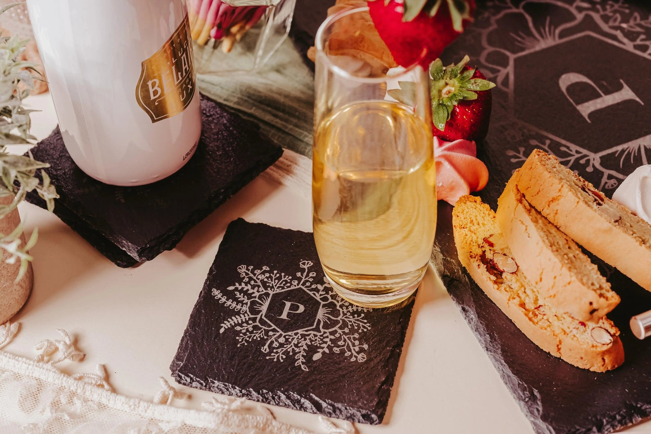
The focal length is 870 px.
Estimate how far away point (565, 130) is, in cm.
49.6
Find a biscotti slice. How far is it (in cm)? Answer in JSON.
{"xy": [526, 296], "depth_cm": 39.8}
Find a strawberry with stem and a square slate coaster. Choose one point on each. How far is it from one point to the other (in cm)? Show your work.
Strawberry with stem: pixel (454, 100), depth ≈ 45.4 cm
Square slate coaster: pixel (164, 198), depth ≈ 43.3 cm
Difference across the image ≈ 15.6 cm
Depth difference = 45.4 − 43.3 = 2.1 cm
Total distance = √(difference across the image² + depth difference²) = √(15.6² + 2.1²) = 15.7 cm
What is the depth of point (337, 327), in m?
0.401
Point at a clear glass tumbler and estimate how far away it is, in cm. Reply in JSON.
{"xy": [371, 169], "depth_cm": 36.7}
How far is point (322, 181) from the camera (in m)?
0.374
